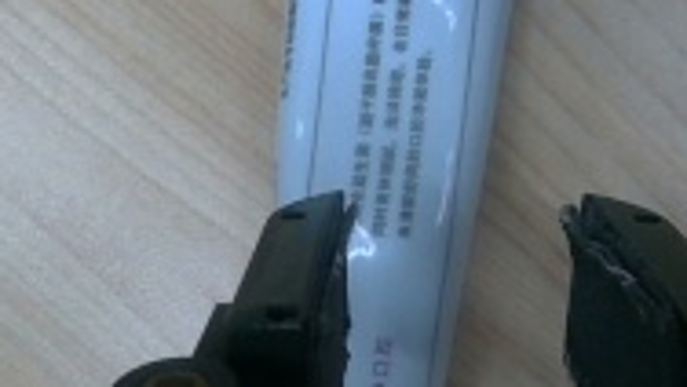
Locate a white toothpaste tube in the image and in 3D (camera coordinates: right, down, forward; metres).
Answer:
(396, 23), at (0.009, -0.028, 0.132)

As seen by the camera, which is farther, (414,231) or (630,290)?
(414,231)

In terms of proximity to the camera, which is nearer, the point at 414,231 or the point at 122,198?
the point at 414,231

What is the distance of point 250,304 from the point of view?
0.078m

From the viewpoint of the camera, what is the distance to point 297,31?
13.4 centimetres

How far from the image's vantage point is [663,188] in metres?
0.147

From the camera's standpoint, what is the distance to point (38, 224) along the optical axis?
0.153 metres

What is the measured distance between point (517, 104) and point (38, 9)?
0.298 ft

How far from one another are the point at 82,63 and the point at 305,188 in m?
0.052

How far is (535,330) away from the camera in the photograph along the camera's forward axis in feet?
0.488

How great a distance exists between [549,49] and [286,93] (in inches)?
1.98

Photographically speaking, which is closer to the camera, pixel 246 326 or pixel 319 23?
pixel 246 326

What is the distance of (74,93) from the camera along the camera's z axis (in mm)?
152

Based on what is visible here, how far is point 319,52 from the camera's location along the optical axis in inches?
5.23

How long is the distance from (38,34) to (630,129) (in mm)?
112

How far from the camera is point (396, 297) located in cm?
12.8

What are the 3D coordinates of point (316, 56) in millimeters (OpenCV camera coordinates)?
(-4, -23, 133)

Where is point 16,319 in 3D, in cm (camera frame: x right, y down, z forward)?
(-6.2, 2.4, 15.4)
